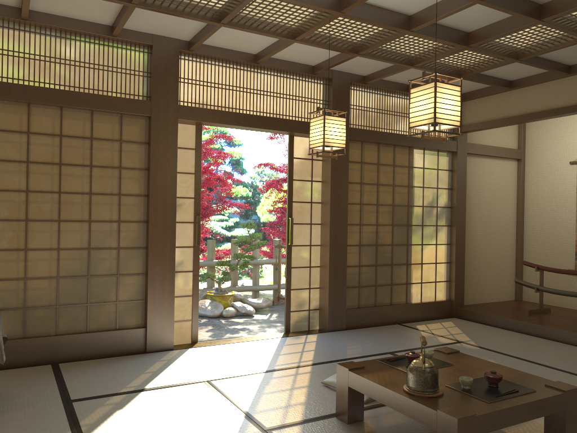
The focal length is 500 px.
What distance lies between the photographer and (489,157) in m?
7.14

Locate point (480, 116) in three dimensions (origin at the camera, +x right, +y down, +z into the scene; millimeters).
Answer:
(2490, -1298, 6484)

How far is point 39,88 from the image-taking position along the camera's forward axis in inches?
166

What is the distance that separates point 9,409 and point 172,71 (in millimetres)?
3133

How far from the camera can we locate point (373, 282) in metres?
6.14

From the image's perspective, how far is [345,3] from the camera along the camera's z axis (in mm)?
3846

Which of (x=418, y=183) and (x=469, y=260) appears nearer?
(x=418, y=183)

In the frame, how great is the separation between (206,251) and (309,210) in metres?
3.48

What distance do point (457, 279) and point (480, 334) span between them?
3.69 feet

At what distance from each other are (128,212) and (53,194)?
0.66 meters

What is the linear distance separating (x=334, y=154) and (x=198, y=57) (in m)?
1.83

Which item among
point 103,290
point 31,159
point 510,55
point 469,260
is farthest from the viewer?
point 469,260

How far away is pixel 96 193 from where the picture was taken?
4547mm

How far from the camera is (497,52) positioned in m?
4.81

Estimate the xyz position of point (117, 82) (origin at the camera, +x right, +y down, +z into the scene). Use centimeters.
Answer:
(-158, -124, 463)

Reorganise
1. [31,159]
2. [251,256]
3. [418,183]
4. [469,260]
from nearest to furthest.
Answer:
[31,159] < [418,183] < [469,260] < [251,256]

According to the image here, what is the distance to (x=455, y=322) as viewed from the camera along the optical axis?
20.8ft

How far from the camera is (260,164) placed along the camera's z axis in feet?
32.3

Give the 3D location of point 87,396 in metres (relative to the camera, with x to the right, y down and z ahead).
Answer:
(-1.42, 1.27, 3.53)

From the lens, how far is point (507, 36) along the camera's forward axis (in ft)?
15.0

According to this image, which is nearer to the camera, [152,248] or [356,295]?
[152,248]

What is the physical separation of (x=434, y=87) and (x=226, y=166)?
9245mm
